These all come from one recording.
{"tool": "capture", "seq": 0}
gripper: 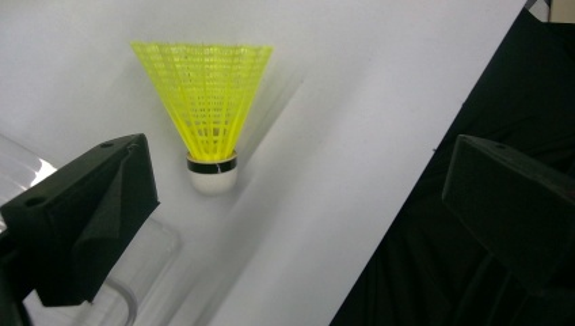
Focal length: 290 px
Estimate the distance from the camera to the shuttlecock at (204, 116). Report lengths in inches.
5.6 inches
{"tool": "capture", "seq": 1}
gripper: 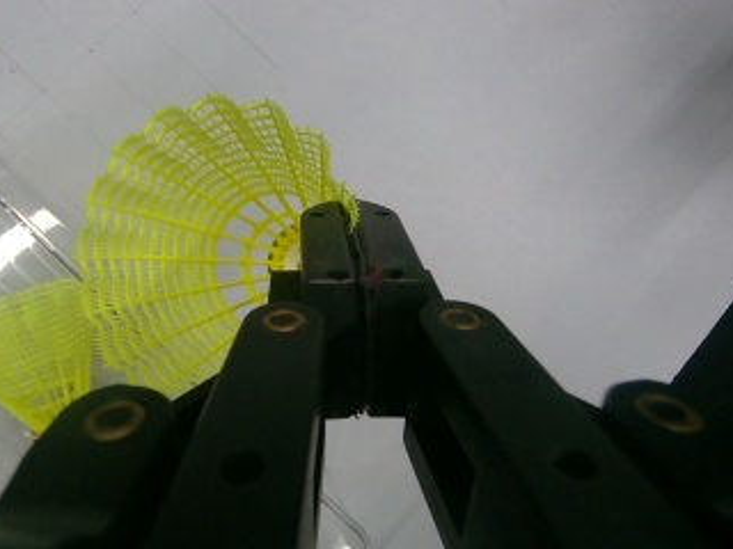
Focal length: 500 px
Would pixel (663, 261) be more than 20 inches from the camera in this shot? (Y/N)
N
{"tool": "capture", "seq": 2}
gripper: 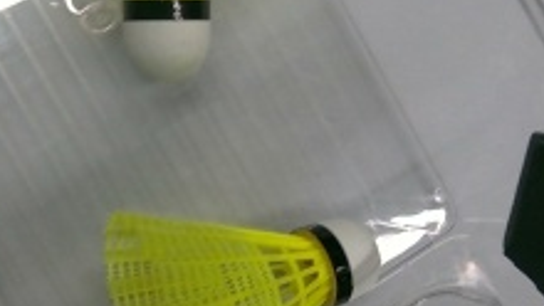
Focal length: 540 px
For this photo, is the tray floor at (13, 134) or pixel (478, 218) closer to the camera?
The tray floor at (13, 134)
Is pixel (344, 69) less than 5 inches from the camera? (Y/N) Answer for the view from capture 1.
N
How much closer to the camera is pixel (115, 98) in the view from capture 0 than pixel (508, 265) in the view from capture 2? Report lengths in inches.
1.7 inches
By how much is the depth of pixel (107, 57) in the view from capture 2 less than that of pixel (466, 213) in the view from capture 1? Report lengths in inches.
3.9 inches
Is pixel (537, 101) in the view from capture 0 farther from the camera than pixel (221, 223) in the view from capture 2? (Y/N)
Y
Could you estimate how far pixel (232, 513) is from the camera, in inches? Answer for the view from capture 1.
1.8 inches
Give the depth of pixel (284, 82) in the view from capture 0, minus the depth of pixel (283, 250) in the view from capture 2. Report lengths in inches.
1.1 inches
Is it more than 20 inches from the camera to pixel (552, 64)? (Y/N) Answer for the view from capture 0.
N
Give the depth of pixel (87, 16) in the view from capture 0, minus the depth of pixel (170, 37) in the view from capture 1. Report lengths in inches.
-3.2 inches
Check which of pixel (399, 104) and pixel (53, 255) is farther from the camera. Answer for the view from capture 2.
Pixel (399, 104)
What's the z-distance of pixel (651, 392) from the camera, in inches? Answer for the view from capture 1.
2.7 inches
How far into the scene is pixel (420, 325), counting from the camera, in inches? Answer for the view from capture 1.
3.2 inches
